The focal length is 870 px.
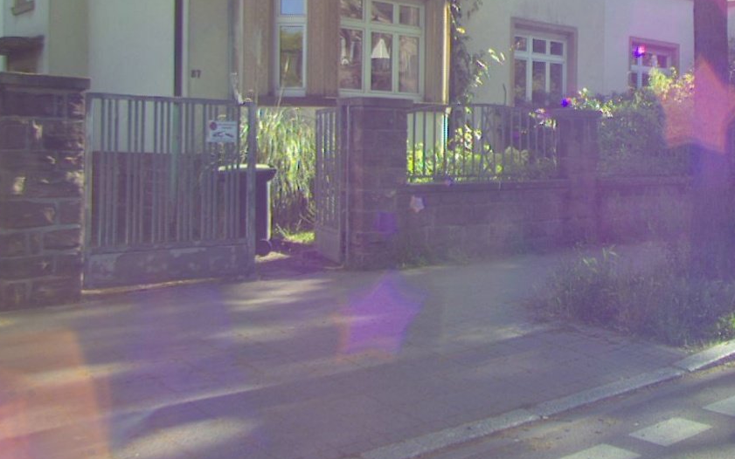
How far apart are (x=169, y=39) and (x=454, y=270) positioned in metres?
7.02

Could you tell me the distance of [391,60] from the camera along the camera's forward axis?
17.9 m

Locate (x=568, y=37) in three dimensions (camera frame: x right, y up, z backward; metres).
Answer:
(4.44, 4.08, -18.56)

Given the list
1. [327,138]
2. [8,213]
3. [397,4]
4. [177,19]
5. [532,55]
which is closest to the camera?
[8,213]

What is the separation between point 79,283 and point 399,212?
3.29 meters

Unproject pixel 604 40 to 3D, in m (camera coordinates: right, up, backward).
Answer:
(5.40, 4.13, -19.06)

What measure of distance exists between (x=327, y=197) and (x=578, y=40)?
10.5m

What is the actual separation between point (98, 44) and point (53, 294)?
32.4 ft

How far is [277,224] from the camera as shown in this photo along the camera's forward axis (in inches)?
470

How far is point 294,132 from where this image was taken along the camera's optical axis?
12845 millimetres

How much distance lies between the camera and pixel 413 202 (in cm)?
969

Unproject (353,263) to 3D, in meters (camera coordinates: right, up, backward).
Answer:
(-0.12, -0.33, -9.36)

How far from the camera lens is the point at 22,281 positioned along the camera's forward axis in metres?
7.40

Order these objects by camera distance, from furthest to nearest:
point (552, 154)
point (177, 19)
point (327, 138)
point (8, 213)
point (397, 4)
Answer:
point (397, 4) > point (177, 19) > point (552, 154) > point (327, 138) > point (8, 213)

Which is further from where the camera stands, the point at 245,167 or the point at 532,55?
the point at 532,55

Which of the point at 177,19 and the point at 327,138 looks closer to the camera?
the point at 327,138

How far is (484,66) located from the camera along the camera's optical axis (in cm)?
1652

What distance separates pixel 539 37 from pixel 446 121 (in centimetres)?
650

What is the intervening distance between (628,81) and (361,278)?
13.2 meters

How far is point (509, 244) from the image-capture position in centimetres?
1063

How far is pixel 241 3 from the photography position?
1371 centimetres

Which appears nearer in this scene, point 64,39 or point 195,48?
point 195,48

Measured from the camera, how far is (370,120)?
30.4ft
